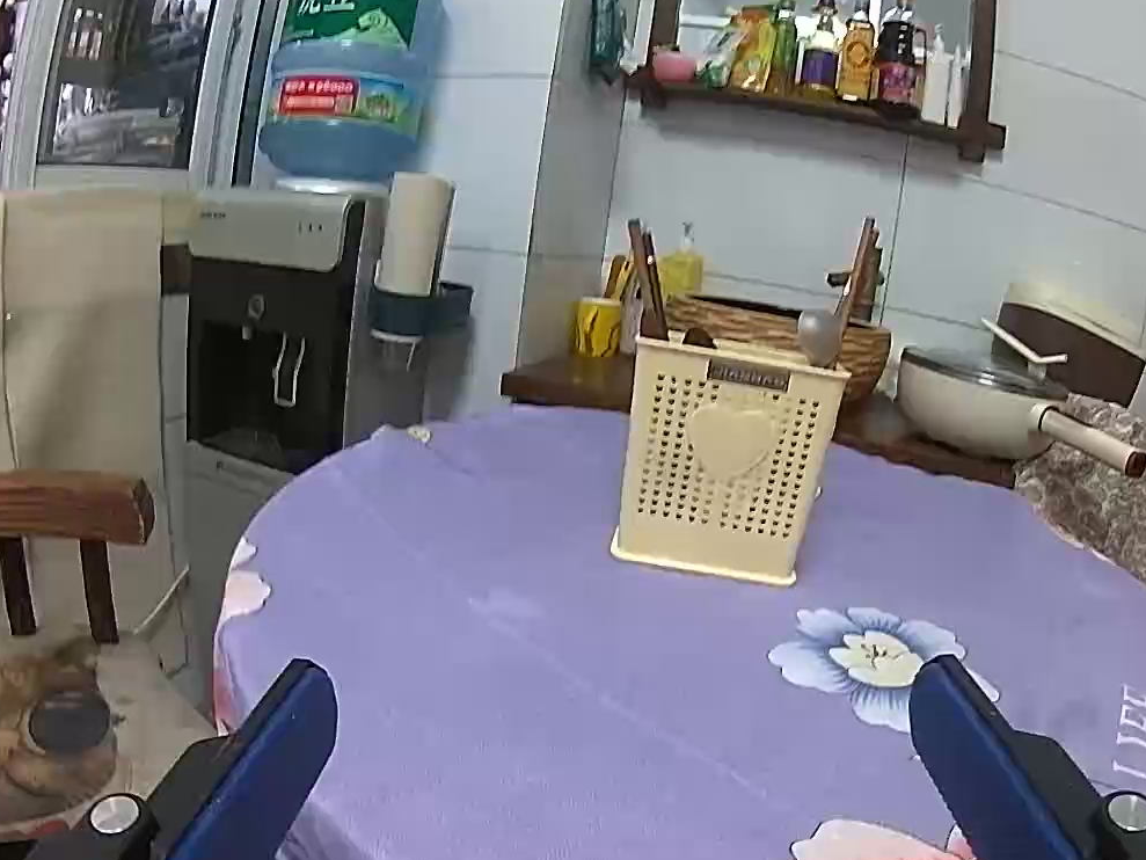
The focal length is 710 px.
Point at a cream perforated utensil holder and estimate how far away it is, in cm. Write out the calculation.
Position in the image: (732, 427)
Endpoints: (707, 571), (744, 347)
Span in pixels = sqrt((744 - 707)**2 + (571 - 347)**2) = 227 px
Actual span ~ 15.8 cm
Distance from the camera = focal length * actual span / span in pixels = 710 * 15.8 / 227 = 49.4 cm
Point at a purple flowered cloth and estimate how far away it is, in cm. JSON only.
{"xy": [629, 830], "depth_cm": 25.3}
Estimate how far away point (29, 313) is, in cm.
69.1
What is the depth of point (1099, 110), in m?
1.117
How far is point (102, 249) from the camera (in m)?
0.794
